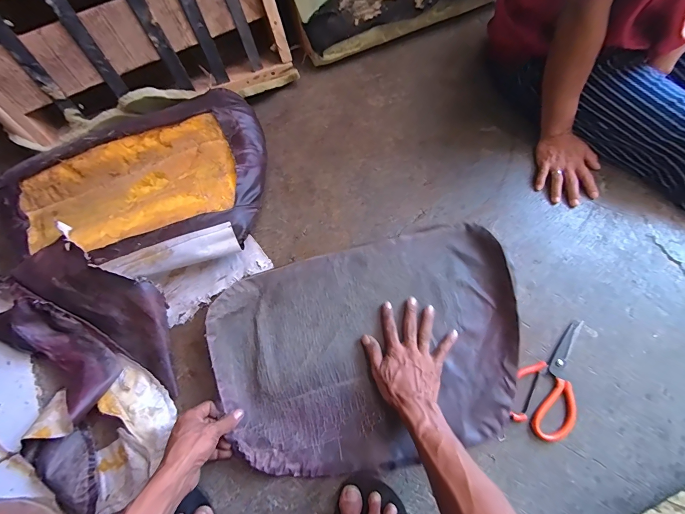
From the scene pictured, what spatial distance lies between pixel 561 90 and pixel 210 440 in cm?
79.2

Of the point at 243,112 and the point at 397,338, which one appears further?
the point at 243,112

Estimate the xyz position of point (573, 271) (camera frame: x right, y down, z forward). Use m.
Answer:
(0.414, 0.025, 0.566)

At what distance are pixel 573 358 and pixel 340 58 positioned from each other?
754 mm

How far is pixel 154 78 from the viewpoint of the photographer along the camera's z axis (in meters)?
0.641

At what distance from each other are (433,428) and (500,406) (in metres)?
0.156

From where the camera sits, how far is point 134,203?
1.845ft

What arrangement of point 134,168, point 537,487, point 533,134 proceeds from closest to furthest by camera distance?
point 537,487, point 134,168, point 533,134

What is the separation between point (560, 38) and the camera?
19.65 inches

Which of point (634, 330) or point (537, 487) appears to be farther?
point (634, 330)

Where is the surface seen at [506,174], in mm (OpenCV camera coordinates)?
(328, -165, 631)

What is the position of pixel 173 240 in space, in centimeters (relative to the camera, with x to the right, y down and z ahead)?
(-28.1, -2.8, 52.5)

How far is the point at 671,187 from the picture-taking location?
56.7cm

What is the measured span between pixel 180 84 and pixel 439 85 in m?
0.557

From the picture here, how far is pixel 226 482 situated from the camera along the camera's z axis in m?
0.500

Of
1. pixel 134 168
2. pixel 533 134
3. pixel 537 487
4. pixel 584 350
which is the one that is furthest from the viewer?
pixel 533 134

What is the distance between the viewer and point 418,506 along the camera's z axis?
47.8cm

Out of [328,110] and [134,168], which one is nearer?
[134,168]

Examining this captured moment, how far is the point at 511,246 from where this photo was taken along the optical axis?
0.589 meters

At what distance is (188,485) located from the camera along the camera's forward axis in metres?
0.414

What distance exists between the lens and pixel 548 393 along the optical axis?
508mm

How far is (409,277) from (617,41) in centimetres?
48.0

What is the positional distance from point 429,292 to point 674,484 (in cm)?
43.3
